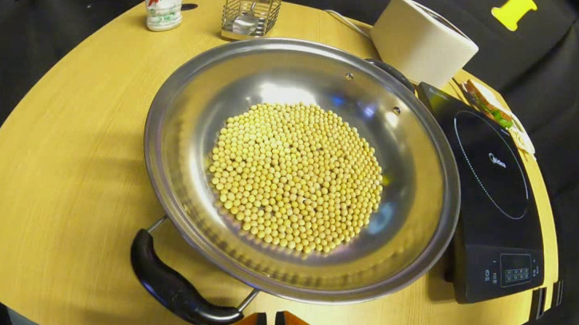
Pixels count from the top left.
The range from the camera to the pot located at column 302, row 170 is 23.3cm.
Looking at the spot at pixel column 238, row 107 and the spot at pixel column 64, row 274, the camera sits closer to the spot at pixel column 64, row 274.
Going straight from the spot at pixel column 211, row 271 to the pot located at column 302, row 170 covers 12.8cm.
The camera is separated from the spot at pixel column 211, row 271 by 17.5cm.
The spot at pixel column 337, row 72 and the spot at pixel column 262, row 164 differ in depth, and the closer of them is the spot at pixel column 262, row 164.
